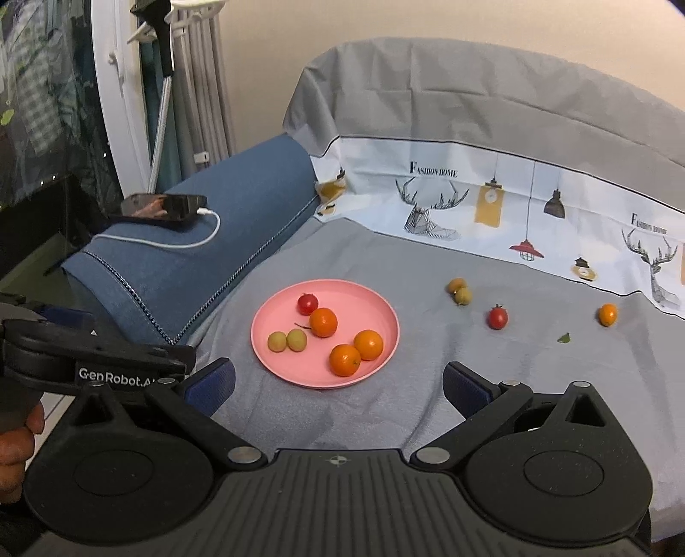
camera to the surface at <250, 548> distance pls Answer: 3.4 cm
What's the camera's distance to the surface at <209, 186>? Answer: 51.4 cm
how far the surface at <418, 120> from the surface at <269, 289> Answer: 52.3 cm
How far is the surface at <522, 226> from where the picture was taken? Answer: 64.5 cm
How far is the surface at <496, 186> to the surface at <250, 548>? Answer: 78.5 cm
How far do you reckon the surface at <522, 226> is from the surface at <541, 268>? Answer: 13.9 cm
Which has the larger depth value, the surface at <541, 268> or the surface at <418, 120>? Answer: the surface at <418, 120>
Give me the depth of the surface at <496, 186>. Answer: 66.2 cm
